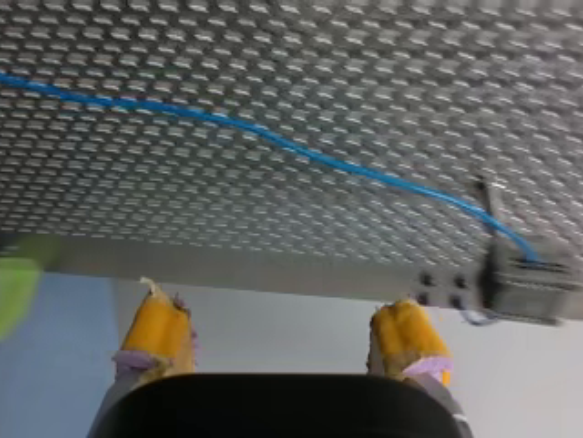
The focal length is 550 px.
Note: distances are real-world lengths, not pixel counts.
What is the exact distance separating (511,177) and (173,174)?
268mm

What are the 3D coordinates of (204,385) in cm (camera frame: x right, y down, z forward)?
(-1.4, 2.6, 8.6)

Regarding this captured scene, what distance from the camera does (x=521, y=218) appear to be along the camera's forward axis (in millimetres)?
443

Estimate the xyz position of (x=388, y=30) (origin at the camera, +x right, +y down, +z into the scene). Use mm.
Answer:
(61, -118, 350)

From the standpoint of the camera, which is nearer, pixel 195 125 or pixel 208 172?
pixel 195 125

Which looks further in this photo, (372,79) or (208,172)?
(208,172)

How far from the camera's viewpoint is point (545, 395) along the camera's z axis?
3.018ft

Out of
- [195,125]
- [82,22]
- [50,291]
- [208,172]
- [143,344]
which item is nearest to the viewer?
[143,344]

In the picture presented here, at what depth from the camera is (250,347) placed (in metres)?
0.925

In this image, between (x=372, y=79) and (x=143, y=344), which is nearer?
(x=143, y=344)

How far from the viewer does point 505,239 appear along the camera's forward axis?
32.1 centimetres

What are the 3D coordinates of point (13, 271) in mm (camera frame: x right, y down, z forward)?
(-310, 58, 604)

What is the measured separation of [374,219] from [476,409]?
1.966ft

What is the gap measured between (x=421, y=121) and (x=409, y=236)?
11.7 centimetres

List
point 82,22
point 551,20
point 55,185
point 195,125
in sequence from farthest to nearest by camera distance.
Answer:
point 55,185 → point 195,125 → point 82,22 → point 551,20

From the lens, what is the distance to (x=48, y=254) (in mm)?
573

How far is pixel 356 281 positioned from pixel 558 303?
0.787ft

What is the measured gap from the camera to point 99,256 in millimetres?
561

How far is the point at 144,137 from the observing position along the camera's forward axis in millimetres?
441

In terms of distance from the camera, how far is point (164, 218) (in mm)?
505

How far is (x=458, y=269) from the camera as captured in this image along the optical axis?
495mm

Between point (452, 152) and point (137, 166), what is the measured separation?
0.255m

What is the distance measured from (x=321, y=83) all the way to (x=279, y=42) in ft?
0.131
